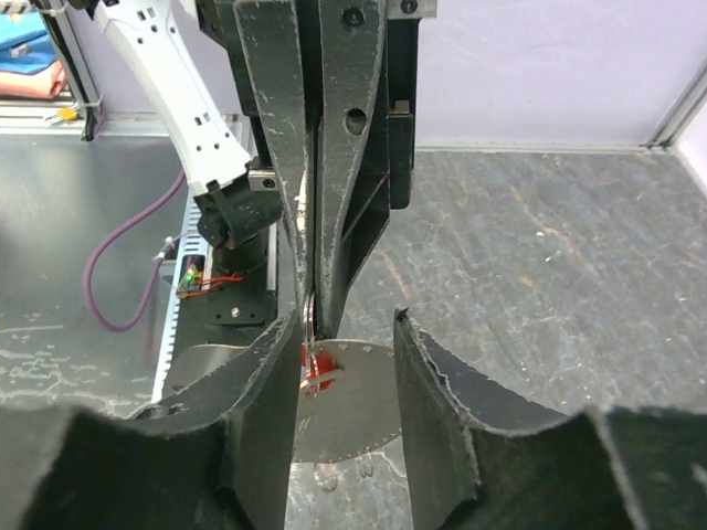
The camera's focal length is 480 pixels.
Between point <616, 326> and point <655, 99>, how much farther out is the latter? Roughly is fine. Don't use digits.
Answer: twenty-three centimetres
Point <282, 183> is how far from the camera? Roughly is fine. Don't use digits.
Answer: seventeen centimetres
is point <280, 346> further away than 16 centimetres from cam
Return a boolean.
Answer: false
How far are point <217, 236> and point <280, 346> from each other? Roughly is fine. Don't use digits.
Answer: forty-three centimetres
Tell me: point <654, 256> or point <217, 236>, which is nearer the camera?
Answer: point <217, 236>
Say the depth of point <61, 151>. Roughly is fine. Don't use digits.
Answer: seventy-two centimetres
